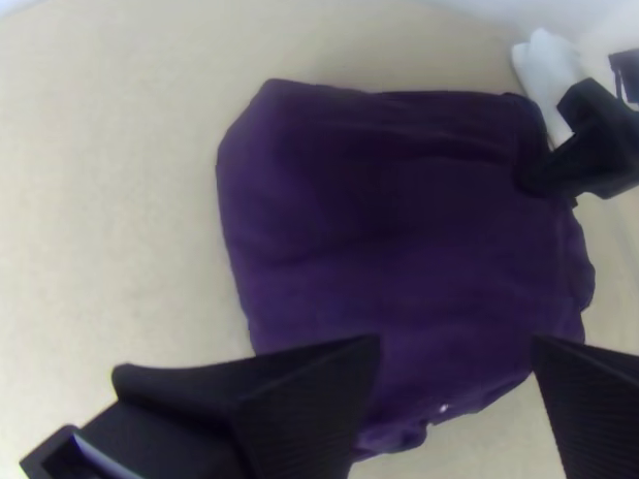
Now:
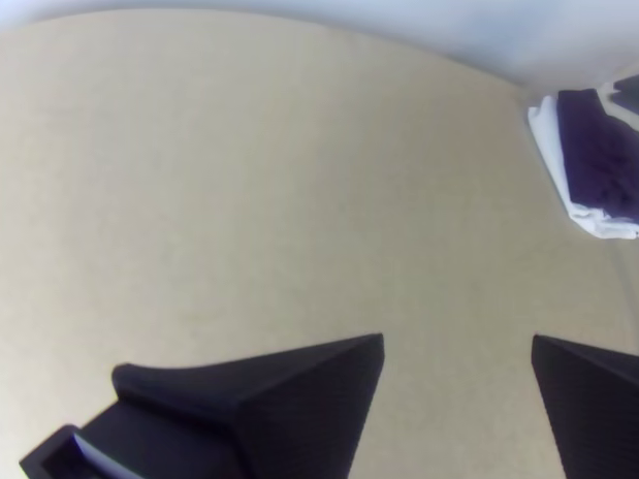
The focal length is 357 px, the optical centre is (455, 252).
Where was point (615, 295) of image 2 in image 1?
[619, 243]
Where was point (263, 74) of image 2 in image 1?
[209, 30]
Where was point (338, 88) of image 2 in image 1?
[292, 34]
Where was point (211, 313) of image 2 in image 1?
[148, 292]
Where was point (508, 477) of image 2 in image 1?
[511, 457]
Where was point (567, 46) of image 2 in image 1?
out of view
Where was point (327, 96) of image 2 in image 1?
[280, 43]
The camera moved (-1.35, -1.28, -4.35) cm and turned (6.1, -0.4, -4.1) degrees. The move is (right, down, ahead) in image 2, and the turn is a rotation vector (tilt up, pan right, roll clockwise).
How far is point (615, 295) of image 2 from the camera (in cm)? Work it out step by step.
Match in image 1: (619, 243)
Lens distortion: too large to triangulate
Estimated depth ~ 50.0 cm
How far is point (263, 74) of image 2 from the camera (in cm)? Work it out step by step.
Match in image 1: (209, 30)
Lens distortion: too large to triangulate
Estimated depth ~ 25.8 cm
